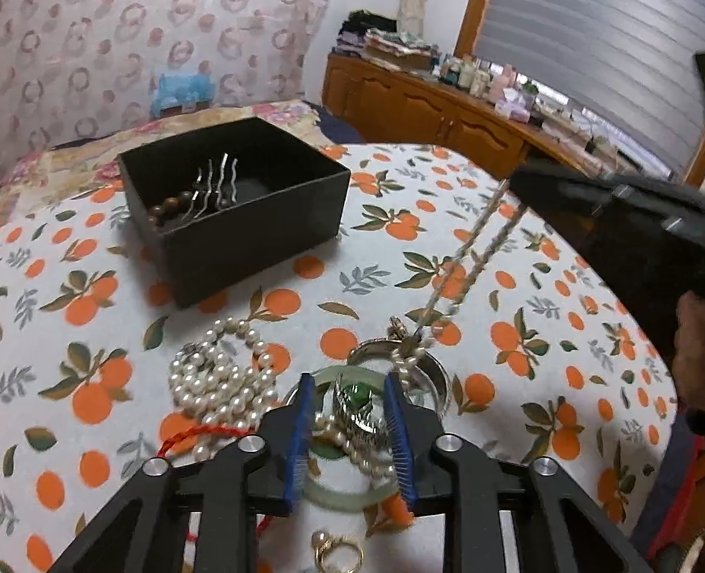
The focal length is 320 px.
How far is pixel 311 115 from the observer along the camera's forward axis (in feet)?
4.093

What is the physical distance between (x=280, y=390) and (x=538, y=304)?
21.6 cm

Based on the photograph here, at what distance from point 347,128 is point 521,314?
3.981 feet

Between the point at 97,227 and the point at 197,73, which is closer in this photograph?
the point at 97,227

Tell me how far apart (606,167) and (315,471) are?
1.618 meters

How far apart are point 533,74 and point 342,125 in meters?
1.111

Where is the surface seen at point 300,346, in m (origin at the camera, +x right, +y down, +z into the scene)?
(-0.028, 0.033, 0.171)

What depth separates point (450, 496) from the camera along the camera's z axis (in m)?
0.061

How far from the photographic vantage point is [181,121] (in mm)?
1040

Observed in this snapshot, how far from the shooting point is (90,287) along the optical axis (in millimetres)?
163

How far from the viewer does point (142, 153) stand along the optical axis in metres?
0.191

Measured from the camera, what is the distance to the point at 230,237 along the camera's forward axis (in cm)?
16.3

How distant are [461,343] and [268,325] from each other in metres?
0.120

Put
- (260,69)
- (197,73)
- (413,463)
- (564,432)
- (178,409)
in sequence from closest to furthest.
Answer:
(413,463)
(178,409)
(564,432)
(197,73)
(260,69)

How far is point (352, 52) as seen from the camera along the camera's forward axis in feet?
5.556

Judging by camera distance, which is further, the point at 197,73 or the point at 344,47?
the point at 344,47

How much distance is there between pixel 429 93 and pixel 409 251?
1.462 meters

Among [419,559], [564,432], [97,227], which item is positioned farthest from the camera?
[97,227]

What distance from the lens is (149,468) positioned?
5.9 cm

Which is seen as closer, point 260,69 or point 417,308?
point 417,308

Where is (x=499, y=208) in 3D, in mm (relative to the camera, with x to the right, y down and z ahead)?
(173, -93, 343)

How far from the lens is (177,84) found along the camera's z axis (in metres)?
1.404

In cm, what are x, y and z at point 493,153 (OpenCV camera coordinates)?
(59.2, -56.4, 117.9)
